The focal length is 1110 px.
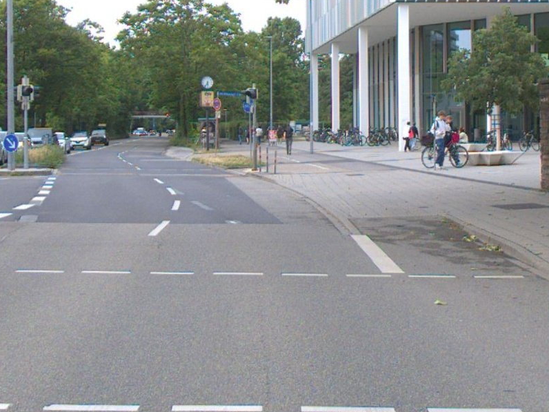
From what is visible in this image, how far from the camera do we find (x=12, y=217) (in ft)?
64.3

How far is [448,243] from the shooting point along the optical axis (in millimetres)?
15524

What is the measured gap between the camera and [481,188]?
2580 centimetres

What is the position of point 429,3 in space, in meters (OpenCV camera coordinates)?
(8.96, -11.17, 63.66)

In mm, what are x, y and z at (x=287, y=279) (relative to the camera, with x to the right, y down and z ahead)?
(136, 719, 11651)

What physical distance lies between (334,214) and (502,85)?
2796cm

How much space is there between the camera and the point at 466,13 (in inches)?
2755

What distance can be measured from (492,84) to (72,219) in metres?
30.7

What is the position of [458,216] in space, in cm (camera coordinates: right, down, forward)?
(316, 16, 1913)

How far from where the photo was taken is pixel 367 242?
15400mm

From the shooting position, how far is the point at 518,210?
19.6 meters

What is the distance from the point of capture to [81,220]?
1920 cm

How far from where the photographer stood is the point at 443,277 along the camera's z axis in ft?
39.2

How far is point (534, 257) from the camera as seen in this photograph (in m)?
13.4
